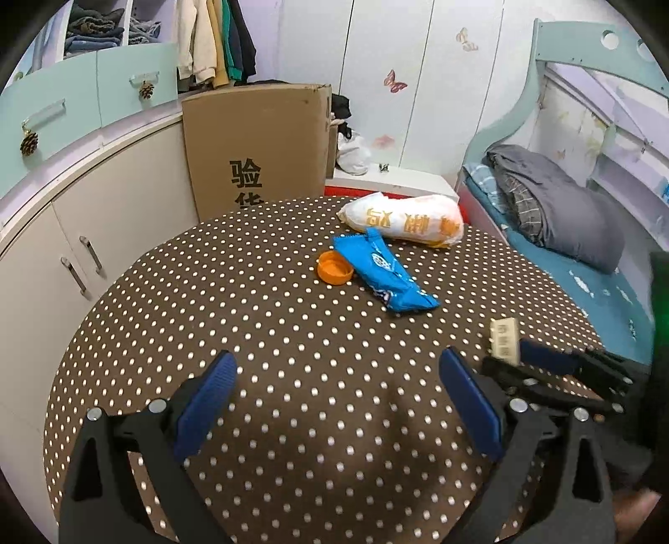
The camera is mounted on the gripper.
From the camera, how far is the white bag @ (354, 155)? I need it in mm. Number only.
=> 1122
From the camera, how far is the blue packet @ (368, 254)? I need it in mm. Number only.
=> 219
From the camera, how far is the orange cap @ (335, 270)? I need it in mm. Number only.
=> 210
